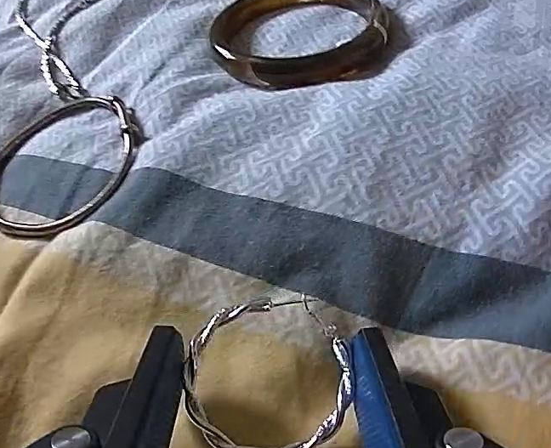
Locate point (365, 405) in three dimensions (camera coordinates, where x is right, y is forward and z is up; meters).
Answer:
(0.017, 0.097, -0.035)

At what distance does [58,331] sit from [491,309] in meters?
0.118

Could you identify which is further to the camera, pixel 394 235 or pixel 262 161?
pixel 262 161

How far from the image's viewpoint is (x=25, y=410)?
127 mm

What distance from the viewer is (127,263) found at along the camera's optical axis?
0.150 metres

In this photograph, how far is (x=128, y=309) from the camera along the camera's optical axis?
0.463 feet

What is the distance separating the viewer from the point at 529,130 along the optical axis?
0.148m

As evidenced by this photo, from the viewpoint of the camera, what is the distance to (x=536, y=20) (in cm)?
18.2

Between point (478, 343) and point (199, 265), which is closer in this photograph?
point (478, 343)

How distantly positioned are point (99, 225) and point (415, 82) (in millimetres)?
115

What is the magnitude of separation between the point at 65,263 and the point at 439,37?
0.520 ft

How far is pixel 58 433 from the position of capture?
0.078 m

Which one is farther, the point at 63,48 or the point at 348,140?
the point at 63,48

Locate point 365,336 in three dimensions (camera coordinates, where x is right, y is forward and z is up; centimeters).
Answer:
(2.0, 11.1, -2.4)

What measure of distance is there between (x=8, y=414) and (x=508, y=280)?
5.47 inches

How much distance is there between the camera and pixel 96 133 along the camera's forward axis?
0.190m

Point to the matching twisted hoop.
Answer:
(269, 388)

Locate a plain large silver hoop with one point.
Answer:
(57, 169)

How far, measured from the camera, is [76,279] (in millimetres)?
150
